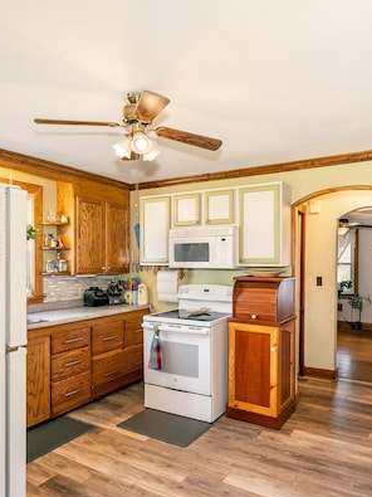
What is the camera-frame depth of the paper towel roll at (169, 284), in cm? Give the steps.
Opposite edges: (167, 270), (167, 302)
Real size parallel to the image plane ~ 38.3 cm
Size in the image = 302 - 270 = 32 px
Focal length ~ 340 px
Depth = focal length * real size / size in the image = 340 * 38.3 / 32 = 406.9 cm
